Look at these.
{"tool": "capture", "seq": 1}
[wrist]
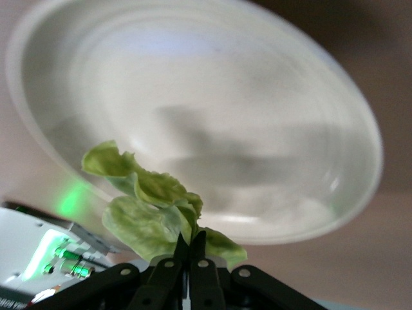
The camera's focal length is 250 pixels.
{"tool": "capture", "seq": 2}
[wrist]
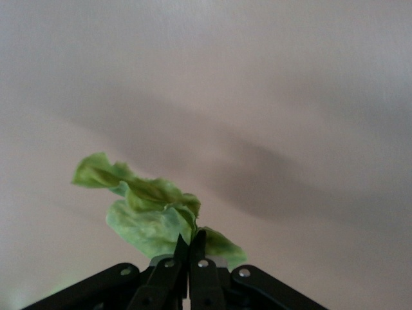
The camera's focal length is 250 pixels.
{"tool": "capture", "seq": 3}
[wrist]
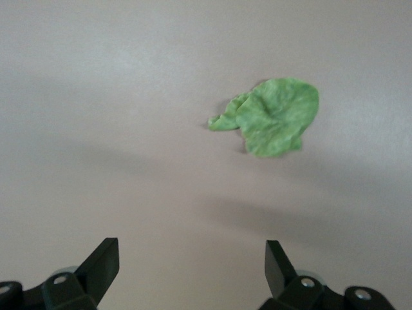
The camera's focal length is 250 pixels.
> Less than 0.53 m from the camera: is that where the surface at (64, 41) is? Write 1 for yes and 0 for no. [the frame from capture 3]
1
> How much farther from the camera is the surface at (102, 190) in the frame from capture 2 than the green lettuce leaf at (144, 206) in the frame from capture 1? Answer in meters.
0.159 m.
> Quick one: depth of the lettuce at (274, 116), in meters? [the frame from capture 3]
Roughly 0.325 m.
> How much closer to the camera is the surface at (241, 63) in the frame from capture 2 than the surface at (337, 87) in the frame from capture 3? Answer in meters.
0.098 m.
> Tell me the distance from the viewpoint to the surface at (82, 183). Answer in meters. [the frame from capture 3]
Roughly 0.367 m.
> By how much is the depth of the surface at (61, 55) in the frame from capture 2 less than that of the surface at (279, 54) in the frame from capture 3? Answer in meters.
0.059 m.
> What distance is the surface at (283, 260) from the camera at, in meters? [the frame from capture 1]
Roughly 0.314 m.
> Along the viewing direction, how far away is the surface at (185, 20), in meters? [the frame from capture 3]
Roughly 0.316 m.
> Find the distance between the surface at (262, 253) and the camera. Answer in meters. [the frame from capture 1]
Roughly 0.313 m.
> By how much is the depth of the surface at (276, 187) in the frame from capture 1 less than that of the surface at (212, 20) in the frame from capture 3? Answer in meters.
0.139 m.
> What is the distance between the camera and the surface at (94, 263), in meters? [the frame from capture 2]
Roughly 0.392 m.
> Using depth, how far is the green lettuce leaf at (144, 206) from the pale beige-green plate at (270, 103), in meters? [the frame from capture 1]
Roughly 0.102 m.
